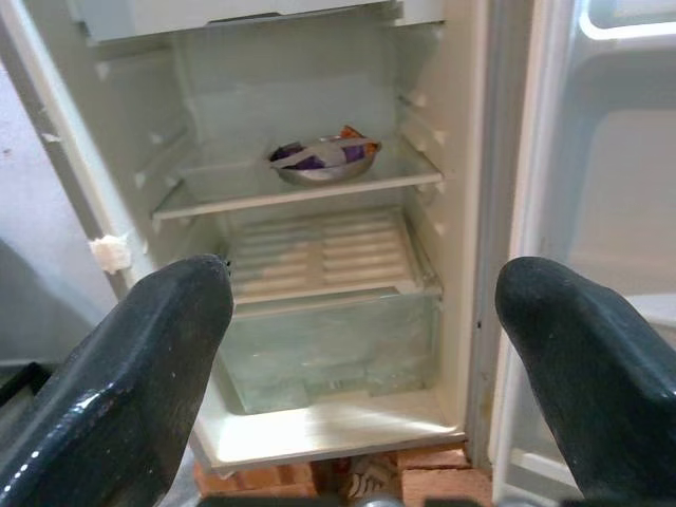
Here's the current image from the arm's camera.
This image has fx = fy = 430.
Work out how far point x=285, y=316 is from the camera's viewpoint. 63.1 centimeters
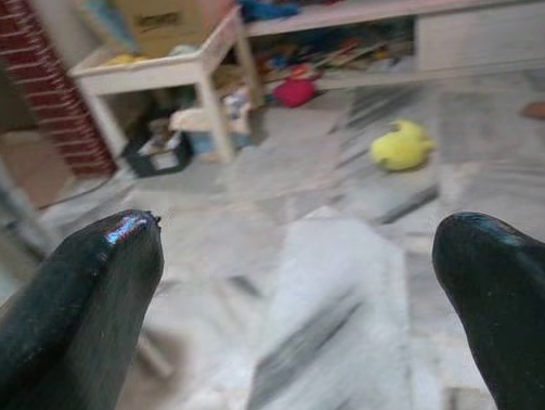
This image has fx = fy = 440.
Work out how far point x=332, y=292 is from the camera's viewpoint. 102.5 centimeters
